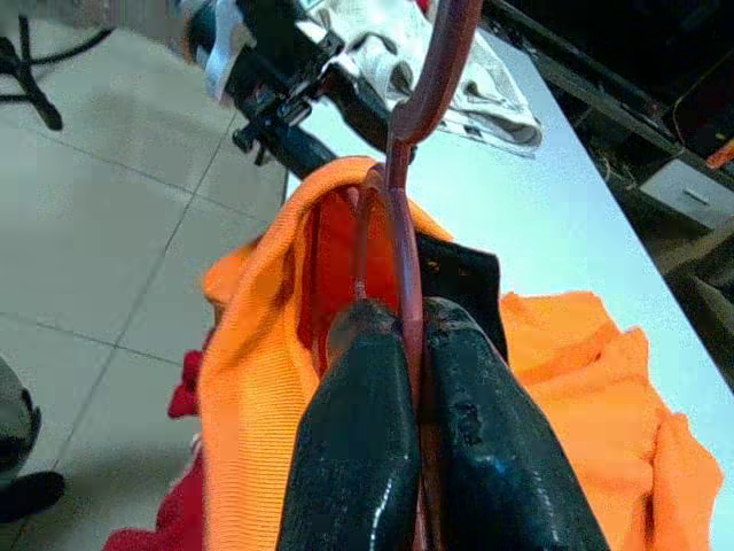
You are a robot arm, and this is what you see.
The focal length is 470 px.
From the lens, point (493, 288) is about 170 mm away.
Along the camera's viewing axis, point (178, 49) is 268 mm out.
Measured point to point, point (213, 31) and point (418, 293) are 225 mm apart.
When point (638, 346) and point (213, 31) are compared by distance to the camera, the closer is point (213, 31).
The estimated distance from point (638, 346) to point (178, 49) is 583 mm.
In this photo, of point (640, 341) and point (418, 293), the more distant one is point (640, 341).
The z-distance from the camera to point (405, 349) is 77 mm.
